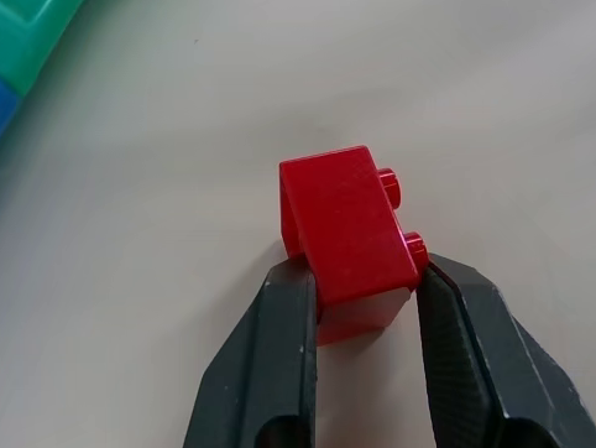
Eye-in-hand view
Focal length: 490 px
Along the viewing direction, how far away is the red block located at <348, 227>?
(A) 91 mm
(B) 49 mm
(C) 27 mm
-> A
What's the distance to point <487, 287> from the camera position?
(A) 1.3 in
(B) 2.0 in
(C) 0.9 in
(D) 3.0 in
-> D
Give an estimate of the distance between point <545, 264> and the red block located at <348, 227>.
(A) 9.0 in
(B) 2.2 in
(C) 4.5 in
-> B
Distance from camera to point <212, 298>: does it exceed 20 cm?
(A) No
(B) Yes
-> A
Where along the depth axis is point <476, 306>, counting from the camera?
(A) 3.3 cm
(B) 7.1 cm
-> B
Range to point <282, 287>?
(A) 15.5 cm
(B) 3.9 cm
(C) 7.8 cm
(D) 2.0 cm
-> C
